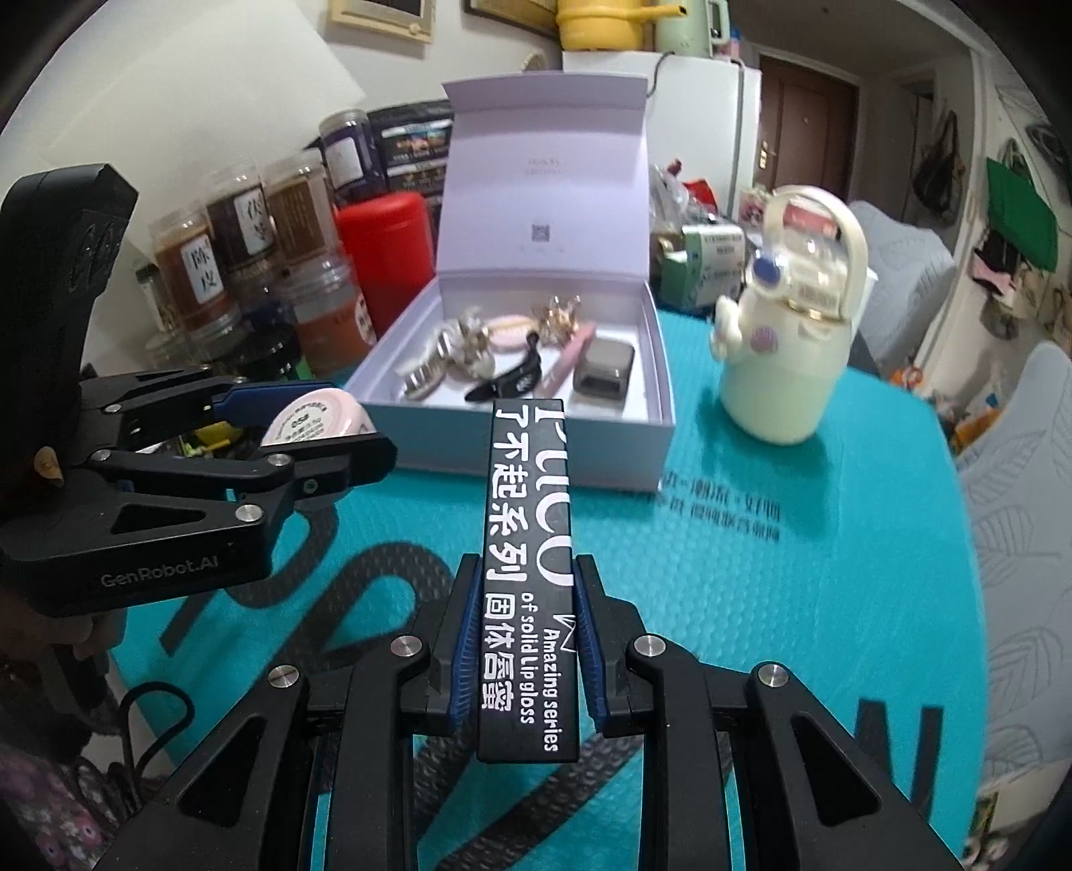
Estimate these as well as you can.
depth check: moving the long black lip gloss box at pixel [526, 721] to the red canister, does it go closer to the camera or farther from it? Answer: farther
Measured from the long black lip gloss box at pixel [526, 721], is the red canister up or down in the camera frame? Answer: up
I need to know whether the long black lip gloss box at pixel [526, 721] is too wide for fingers that open to 50 millimetres. Is it? (yes/no) Answer: no
